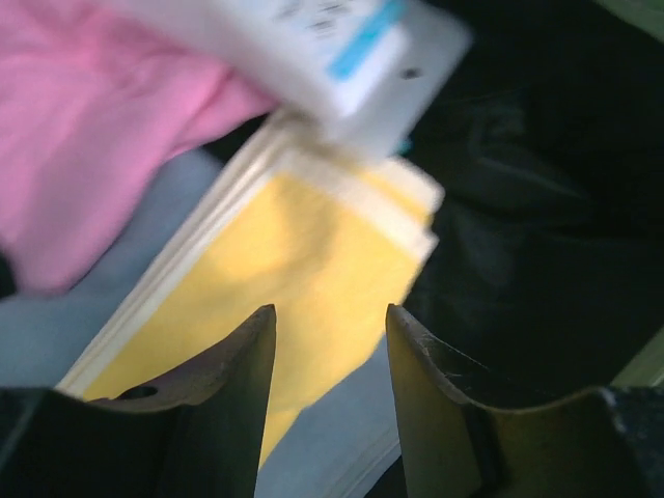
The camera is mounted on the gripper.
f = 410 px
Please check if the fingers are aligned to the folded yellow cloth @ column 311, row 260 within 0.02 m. no
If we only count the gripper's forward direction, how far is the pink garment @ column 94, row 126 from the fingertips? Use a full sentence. Depth-wise, along the approach, the pink garment @ column 94, row 126 lies in front of the fingers by 0.129 m.
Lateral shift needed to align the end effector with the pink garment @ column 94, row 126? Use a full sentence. With respect to the gripper tips, the lateral displacement of the pink garment @ column 94, row 126 is 0.143 m to the left.
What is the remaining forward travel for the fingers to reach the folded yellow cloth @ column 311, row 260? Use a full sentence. For the fingertips to be even with the folded yellow cloth @ column 311, row 260, the arm must advance 0.052 m.
